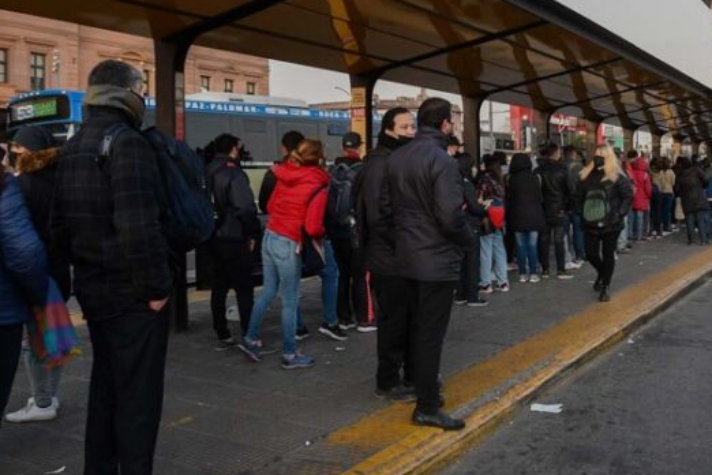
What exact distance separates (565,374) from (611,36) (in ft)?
18.5

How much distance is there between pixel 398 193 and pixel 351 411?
141 centimetres

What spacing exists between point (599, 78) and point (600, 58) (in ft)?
6.20

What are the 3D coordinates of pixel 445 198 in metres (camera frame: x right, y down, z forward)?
(0.51, -0.22, 4.26)

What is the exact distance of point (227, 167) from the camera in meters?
6.46

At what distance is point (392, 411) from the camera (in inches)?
184

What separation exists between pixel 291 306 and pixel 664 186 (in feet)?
41.9

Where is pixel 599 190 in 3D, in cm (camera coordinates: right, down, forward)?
(280, -54, 847)

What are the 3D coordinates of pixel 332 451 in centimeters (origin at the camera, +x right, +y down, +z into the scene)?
(-13, 114, 403)

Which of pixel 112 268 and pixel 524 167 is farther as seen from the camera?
pixel 524 167

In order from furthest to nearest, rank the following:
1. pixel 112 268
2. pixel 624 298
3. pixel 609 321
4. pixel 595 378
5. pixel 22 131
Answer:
pixel 624 298 > pixel 609 321 > pixel 595 378 > pixel 22 131 > pixel 112 268

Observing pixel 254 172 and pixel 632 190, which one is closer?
pixel 632 190

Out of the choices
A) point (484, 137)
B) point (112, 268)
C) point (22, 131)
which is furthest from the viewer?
point (484, 137)

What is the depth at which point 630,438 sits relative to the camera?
4.41 meters

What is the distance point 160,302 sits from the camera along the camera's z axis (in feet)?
10.1

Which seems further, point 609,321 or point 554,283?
point 554,283

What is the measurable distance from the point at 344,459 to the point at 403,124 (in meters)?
2.29

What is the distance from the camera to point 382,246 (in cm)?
482

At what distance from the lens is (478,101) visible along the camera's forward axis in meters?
12.4

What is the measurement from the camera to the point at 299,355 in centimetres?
588

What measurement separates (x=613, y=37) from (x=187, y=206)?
810cm

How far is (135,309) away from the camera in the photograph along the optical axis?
307cm

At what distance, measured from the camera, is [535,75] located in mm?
11553
